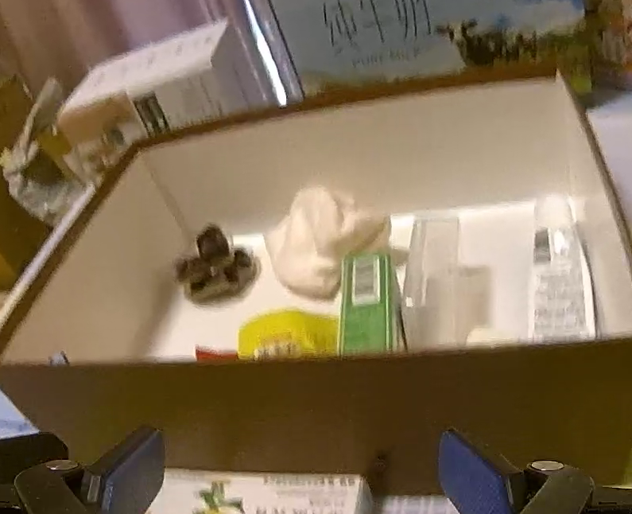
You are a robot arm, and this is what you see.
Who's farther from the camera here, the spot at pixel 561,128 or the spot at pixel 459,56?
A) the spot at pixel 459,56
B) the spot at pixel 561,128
A
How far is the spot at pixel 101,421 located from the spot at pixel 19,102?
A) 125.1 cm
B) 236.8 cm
A
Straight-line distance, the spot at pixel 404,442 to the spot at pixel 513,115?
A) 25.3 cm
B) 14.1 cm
A
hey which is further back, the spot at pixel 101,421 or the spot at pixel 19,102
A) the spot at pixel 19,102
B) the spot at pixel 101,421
A
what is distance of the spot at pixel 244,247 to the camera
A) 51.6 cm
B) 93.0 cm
A
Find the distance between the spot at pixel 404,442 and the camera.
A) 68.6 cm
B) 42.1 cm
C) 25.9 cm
C
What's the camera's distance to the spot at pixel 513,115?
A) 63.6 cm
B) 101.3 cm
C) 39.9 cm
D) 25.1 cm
C
